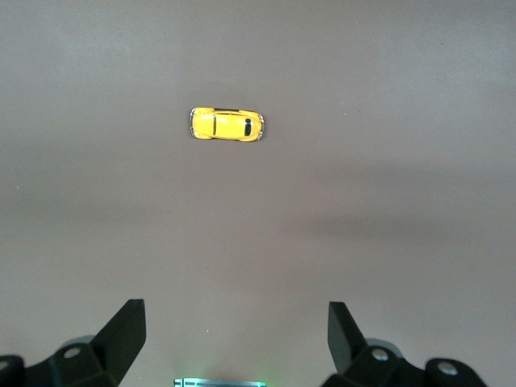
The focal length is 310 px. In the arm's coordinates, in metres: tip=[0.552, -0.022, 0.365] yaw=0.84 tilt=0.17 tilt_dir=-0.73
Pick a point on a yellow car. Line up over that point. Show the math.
Yellow car: at (210, 122)
Going straight down, the gripper lands at: (250, 169)
Offset right in the image ~ -0.057 m
Offset up in the image ~ 0.077 m
Image right, in the arm's axes = (cos(yaw), sin(yaw)) = (cos(0.84), sin(0.84)) = (0.667, 0.745)
Image up, in the arm's axes = (-sin(yaw), cos(yaw)) = (-0.745, 0.667)
Move = offset right * image right + offset up * image up = -0.057 * (0.667, 0.745) + 0.077 * (-0.745, 0.667) = (-0.095, 0.009) m
New position = tip + move = (0.552, -0.022) + (-0.095, 0.009) = (0.457, -0.013) m
Distance to move = sqrt((-0.095)**2 + 0.009**2) = 0.095 m
Lined up before moving (within 0.02 m)? 0.095 >= 0.02, so no
